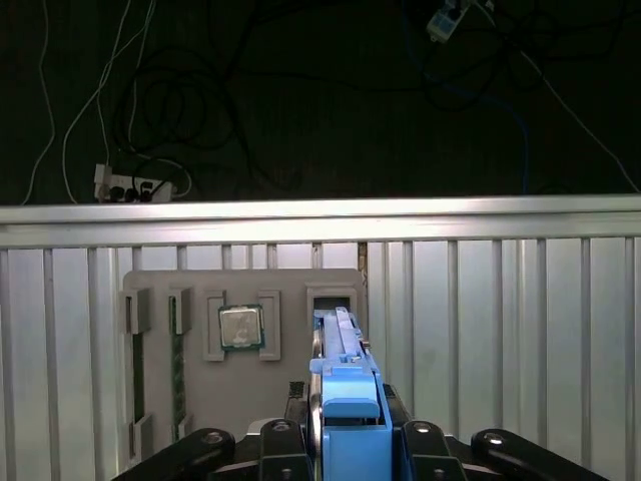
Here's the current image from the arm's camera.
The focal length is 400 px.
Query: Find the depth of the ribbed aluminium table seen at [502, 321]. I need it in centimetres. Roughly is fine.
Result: about 35 cm
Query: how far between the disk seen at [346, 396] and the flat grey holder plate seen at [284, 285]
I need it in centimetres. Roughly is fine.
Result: about 23 cm
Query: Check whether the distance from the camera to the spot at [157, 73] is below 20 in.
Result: no
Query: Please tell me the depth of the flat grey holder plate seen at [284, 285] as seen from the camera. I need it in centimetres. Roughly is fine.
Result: about 34 cm
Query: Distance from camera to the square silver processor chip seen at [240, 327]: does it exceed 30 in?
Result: no
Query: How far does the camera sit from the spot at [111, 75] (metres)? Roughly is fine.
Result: about 1.19 m
